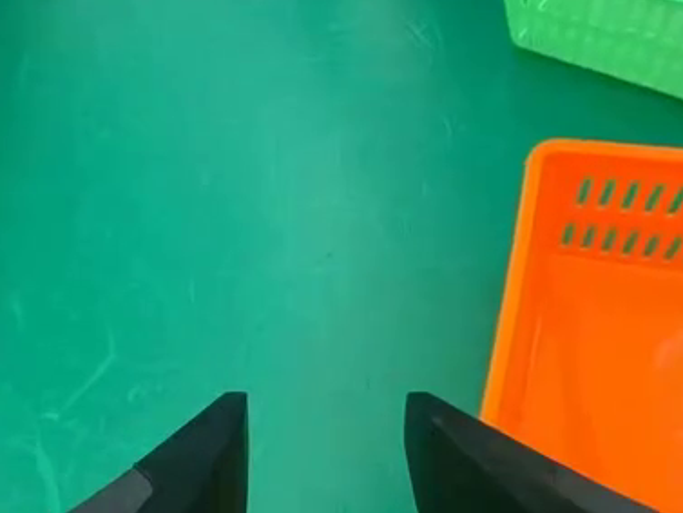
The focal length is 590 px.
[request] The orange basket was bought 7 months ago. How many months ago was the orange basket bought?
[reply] 7 months ago
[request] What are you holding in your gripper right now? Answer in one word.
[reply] Nothing
[request] How far off are the gripper fingertips from the orange basket located at (676, 336)? (in centimeters)
[reply] 17.1 centimeters
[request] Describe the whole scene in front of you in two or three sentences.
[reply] I'm looking down at a scuffed green surface, with the two dark fingers of my gripper open at the bottom edge. An orange plastic basket with slotted holes is partly in view on the right, and the corner of a bright green basket shows at the top right.
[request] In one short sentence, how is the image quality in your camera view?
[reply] The view is brightly lit but slightly soft, with little fine detail.
